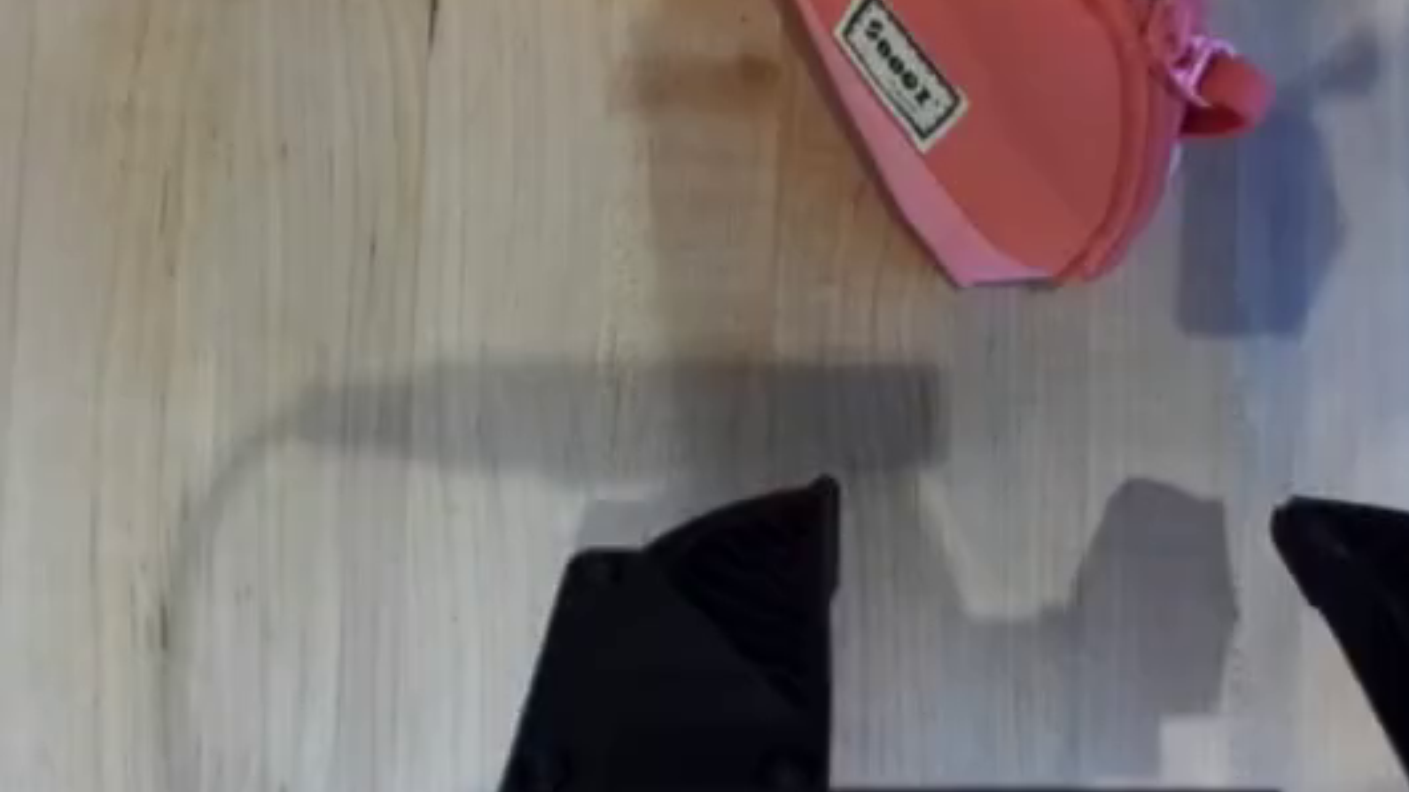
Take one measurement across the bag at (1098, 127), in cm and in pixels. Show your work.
Real span ~ 9.6 cm
Edge pixels: (857, 127), (1245, 127)
Span in the image = 1245 - 857 = 388 px
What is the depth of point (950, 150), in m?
0.239
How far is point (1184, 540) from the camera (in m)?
0.279
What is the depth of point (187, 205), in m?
0.241
